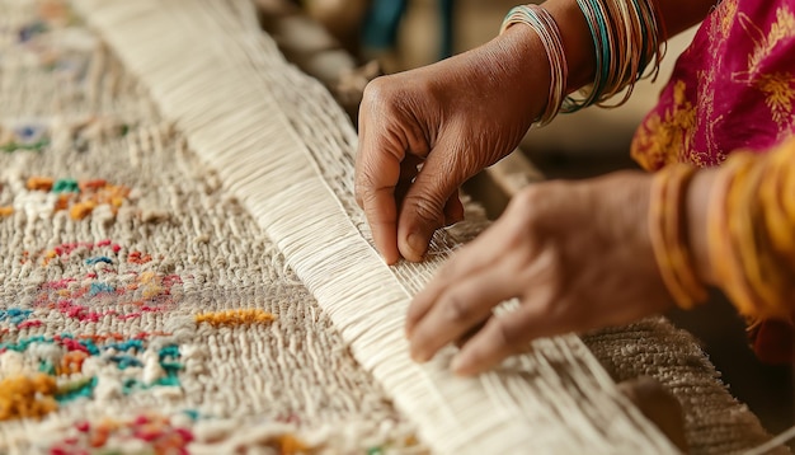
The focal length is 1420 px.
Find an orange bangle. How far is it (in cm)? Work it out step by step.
Position in the image: (673, 235)
Edge pixels: (666, 168), (683, 308)
Apparent size = √((683 − 666)² + (308 − 168)²) = 141 px
Actual size ≈ 6.5 cm
Depth = focal length × actual size / apparent size = 1420 × 6.5 / 141 = 65.5 cm
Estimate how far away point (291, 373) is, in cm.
76.5
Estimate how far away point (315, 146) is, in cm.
97.6
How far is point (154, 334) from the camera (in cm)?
78.8
